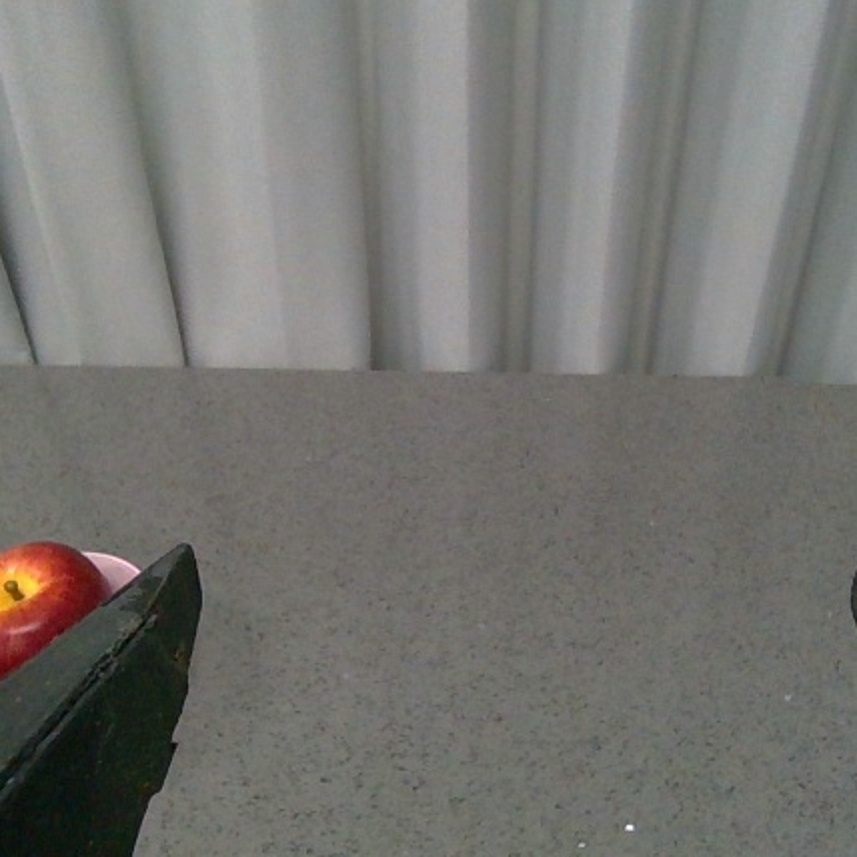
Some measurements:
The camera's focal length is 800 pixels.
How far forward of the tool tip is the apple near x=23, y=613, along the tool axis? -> Around 19.1 cm.
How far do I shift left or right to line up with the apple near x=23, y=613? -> Left: 20.6 cm.
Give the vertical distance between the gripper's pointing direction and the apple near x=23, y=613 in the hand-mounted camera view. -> Down: 20.8 cm.
